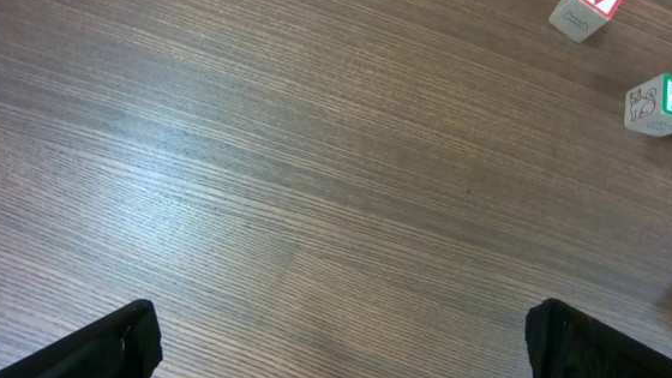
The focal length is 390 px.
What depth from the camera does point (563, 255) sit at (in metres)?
0.25

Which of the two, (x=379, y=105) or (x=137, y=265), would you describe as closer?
(x=137, y=265)

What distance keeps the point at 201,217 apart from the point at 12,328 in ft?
0.37

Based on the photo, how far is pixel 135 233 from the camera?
232mm

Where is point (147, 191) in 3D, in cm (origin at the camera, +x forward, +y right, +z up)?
(23.7, -11.3, -0.1)

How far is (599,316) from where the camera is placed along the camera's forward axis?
246 millimetres

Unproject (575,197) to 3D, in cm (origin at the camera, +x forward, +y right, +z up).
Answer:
(25.9, 16.4, -0.6)

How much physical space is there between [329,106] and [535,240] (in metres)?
0.16

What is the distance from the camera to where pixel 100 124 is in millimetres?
242

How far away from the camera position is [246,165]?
24.5cm

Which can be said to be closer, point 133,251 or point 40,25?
point 133,251

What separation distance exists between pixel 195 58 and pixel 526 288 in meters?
0.26

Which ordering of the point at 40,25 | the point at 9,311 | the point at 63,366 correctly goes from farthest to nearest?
1. the point at 40,25
2. the point at 9,311
3. the point at 63,366

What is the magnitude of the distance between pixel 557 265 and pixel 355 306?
136 mm

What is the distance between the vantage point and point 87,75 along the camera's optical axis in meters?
0.25

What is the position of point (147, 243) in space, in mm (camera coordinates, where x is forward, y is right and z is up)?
(232, -110, -31)

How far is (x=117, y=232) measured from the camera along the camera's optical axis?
23.1 centimetres

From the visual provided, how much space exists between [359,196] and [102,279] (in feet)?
0.51

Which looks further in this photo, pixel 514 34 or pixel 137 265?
pixel 514 34

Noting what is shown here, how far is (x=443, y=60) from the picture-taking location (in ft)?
0.89

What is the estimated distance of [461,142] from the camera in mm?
260

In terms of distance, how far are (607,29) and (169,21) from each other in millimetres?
320

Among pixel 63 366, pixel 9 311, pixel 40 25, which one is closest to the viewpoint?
pixel 63 366
